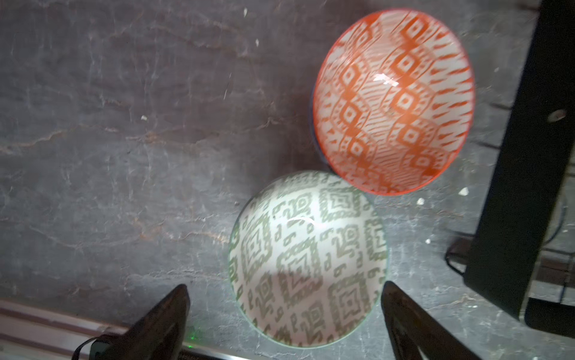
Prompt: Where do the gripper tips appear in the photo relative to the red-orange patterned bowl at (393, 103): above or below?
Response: Below

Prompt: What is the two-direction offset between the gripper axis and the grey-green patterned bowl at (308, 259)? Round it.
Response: Right: 2 cm, down: 4 cm

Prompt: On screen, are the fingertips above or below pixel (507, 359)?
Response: Above

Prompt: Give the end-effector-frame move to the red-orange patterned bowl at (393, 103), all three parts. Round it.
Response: Right: 10 cm, up: 6 cm, forward: 13 cm

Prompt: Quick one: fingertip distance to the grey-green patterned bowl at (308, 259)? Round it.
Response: 8 cm

